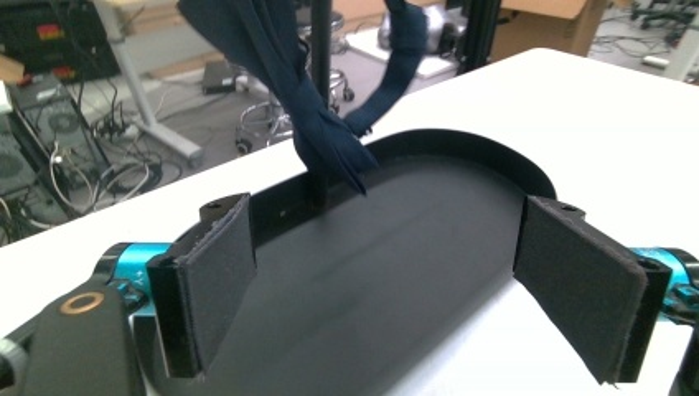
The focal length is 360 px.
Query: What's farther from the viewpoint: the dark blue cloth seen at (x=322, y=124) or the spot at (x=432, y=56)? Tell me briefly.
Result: The spot at (x=432, y=56), by depth.
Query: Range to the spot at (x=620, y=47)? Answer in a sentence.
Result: It's about 8.3 ft away.
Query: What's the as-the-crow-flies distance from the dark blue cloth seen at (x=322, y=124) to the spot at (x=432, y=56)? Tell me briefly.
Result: Somewhere around 7.9 ft.
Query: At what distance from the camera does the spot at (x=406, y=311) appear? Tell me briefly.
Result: About 0.7 ft from the camera.
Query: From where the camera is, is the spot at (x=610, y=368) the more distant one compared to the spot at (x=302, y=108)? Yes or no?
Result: No.
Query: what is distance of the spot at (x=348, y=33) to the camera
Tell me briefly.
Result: 9.1 ft from the camera.
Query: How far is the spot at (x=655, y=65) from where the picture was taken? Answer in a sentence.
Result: I'd say 7.4 ft.
